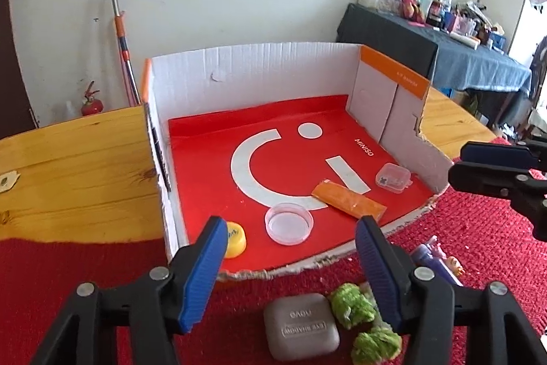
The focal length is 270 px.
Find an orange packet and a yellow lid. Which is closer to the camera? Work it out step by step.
Orange packet: at (335, 195), depth ≈ 26.5 cm
Yellow lid: at (235, 233), depth ≈ 20.9 cm
Comparison: 20.9 < 26.5
Answer: yellow lid
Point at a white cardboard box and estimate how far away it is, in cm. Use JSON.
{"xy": [201, 81], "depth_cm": 29.6}
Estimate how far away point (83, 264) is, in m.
0.17
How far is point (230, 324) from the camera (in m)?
0.17
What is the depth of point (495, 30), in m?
1.30
